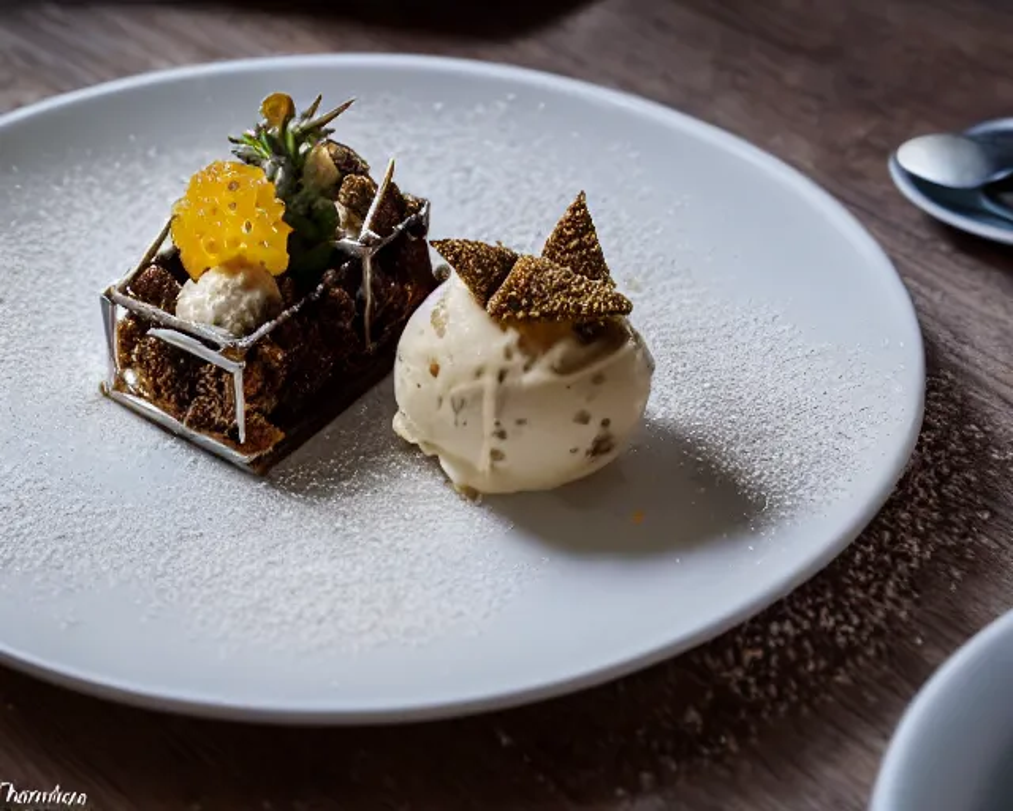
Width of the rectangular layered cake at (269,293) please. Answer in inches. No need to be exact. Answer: 2
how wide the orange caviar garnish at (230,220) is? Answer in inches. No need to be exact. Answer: 1
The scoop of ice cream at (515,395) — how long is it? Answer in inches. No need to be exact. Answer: 2
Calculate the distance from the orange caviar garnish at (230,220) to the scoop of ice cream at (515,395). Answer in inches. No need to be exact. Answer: 3
